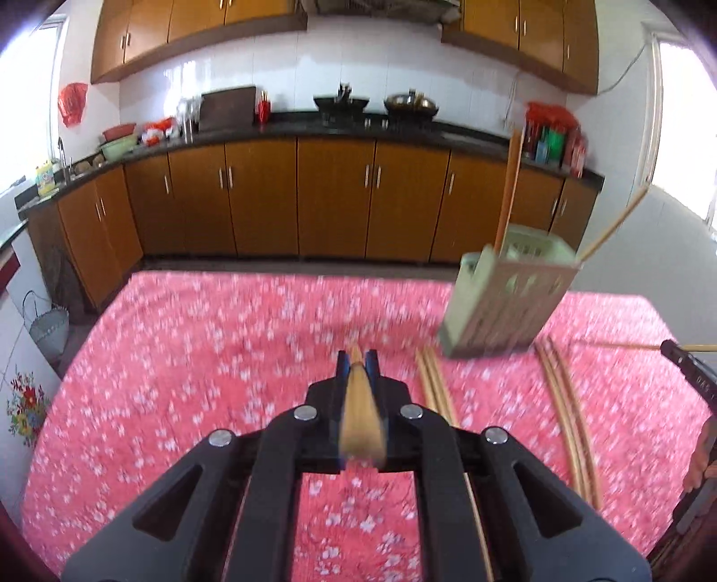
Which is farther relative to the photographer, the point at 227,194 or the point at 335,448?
the point at 227,194

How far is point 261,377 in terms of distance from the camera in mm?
263

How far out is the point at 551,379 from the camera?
269mm

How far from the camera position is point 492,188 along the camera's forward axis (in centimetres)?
131.6

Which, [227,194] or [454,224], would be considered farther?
[454,224]

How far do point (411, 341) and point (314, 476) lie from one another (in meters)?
0.190

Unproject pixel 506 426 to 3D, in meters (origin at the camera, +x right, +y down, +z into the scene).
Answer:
(0.154, 0.138, 0.228)

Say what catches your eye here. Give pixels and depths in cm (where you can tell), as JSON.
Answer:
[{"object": "bamboo chopstick", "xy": [361, 416]}, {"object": "grey-green perforated utensil holder", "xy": [507, 304], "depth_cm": 25.0}, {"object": "red floral tablecloth", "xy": [202, 358], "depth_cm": 26.8}]

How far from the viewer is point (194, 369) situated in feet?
0.839

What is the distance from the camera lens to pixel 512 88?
4.481ft

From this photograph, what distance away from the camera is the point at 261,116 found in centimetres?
146.4

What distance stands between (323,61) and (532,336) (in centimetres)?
193.2

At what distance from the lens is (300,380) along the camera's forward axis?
26.6 centimetres

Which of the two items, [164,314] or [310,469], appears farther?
[164,314]

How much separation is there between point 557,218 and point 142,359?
6.608ft

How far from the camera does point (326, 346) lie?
305mm

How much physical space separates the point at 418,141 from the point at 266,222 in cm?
91.3

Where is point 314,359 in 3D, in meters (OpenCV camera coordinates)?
(-0.045, 0.073, 0.290)
